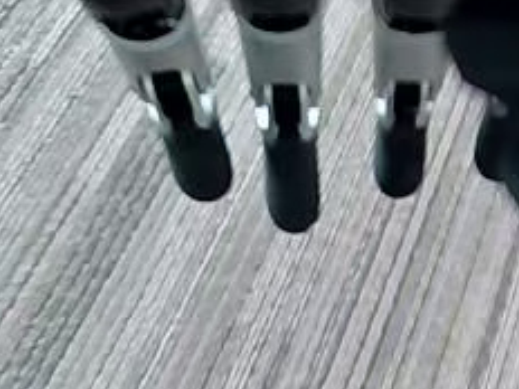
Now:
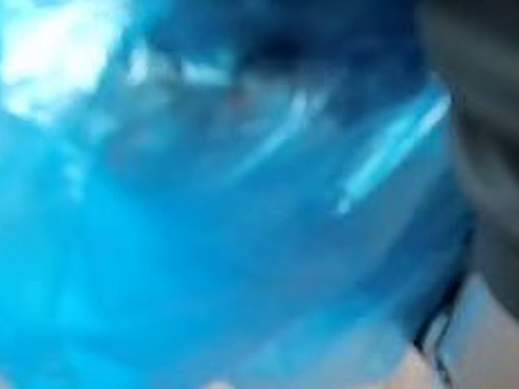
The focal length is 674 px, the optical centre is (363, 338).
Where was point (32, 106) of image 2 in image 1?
out of view
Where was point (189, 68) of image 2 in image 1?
out of view
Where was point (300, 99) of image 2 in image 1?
out of view
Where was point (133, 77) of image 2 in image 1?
out of view
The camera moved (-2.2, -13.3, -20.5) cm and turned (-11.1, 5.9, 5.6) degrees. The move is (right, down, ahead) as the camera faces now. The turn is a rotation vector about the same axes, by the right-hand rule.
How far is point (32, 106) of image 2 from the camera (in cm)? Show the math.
Match in image 1: out of view, so can't triangulate
Depth ≈ 7.0 cm
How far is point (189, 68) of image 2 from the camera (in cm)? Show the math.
Match in image 1: out of view, so can't triangulate
Depth ≈ 6.8 cm
